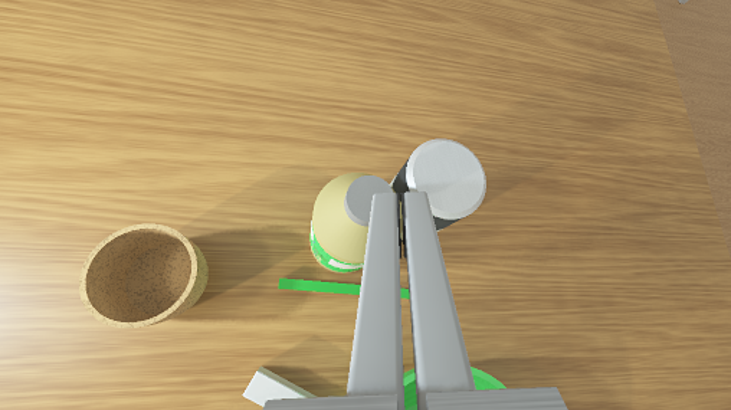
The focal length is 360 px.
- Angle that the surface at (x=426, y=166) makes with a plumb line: 90 degrees
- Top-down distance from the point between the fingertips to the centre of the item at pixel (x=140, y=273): 0.150 m
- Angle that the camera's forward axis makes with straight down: 17 degrees
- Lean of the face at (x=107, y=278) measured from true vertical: 4 degrees
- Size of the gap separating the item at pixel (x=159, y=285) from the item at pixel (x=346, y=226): 0.085 m
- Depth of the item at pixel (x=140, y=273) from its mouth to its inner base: 0.052 m
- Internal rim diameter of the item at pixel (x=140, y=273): 0.066 m
